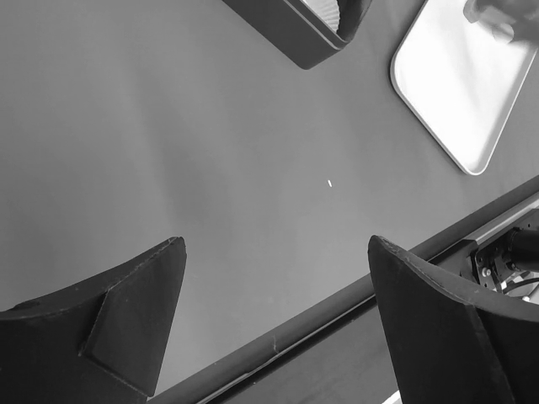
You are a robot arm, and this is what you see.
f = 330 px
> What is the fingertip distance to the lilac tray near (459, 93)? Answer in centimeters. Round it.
about 44 cm
